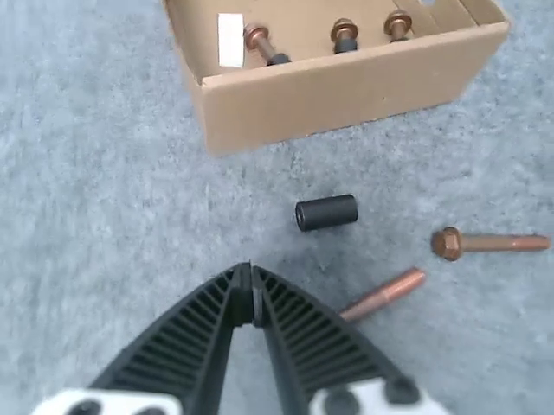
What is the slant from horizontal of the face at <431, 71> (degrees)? 90
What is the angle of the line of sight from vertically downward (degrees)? 23
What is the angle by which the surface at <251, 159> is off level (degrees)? 0
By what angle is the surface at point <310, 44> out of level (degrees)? 1
